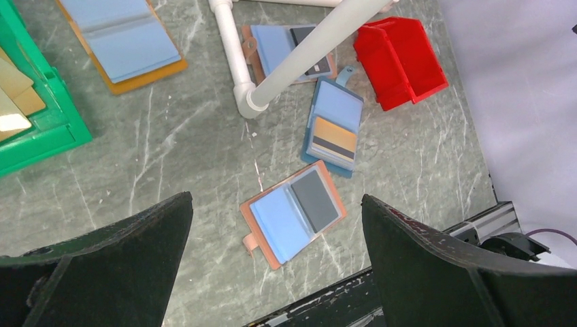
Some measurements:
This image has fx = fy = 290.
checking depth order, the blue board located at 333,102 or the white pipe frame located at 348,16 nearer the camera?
the white pipe frame
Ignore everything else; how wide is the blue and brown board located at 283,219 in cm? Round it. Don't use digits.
ten centimetres
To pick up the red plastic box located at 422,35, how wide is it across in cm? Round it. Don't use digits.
thirteen centimetres
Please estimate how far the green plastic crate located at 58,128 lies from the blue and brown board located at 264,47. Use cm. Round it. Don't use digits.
thirty centimetres
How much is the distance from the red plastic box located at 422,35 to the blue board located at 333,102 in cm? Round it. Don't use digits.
twenty-three centimetres
